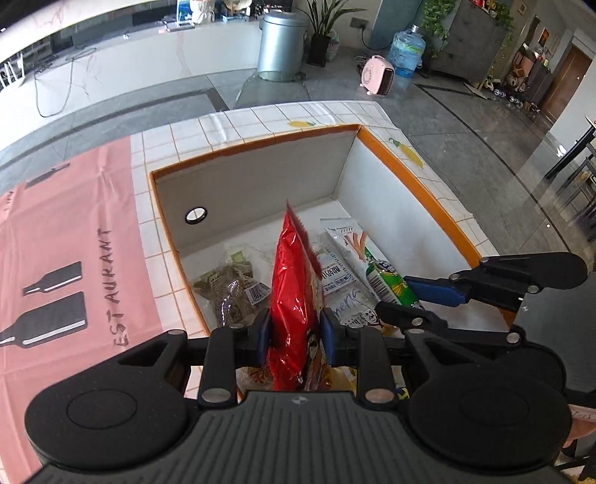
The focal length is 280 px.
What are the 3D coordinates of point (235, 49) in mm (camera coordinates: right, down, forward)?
(-369, -1167, 1291)

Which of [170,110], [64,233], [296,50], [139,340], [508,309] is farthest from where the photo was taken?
[296,50]

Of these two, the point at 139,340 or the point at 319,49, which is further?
the point at 319,49

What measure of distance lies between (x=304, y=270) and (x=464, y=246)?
0.17 m

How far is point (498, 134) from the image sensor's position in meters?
1.80

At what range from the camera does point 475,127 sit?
169.9 cm

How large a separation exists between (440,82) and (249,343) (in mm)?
3009

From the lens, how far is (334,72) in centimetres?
162.5

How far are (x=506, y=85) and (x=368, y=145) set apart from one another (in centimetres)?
450.0

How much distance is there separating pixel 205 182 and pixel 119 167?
21.7 centimetres

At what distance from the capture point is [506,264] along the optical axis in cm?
15.1

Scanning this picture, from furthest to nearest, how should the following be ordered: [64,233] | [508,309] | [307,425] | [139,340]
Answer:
[64,233] → [139,340] → [508,309] → [307,425]

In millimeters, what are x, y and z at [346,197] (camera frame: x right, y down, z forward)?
(60, -65, 345)

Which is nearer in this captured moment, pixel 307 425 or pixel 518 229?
pixel 307 425

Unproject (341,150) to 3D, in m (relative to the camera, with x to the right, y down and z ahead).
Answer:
(0.047, -0.109, 0.296)

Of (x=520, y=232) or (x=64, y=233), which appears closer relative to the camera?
(x=64, y=233)

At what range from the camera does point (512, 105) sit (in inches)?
108.12

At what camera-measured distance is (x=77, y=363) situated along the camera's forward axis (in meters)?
0.20

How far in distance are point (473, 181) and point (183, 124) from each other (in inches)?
56.00

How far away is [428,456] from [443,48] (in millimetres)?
2868

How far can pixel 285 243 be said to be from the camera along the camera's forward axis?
0.15 meters

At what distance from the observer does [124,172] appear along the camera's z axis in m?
0.33

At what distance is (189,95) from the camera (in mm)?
1193
